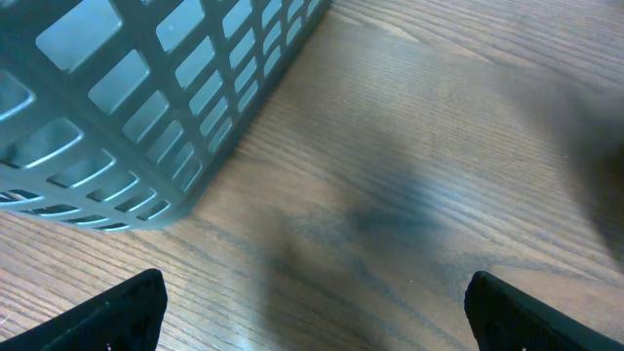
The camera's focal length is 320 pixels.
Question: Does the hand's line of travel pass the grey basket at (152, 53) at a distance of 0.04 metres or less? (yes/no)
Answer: No

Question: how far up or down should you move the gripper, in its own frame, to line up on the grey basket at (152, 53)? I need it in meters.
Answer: 0.062 metres up

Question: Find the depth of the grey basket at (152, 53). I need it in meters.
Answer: Around 0.117 metres

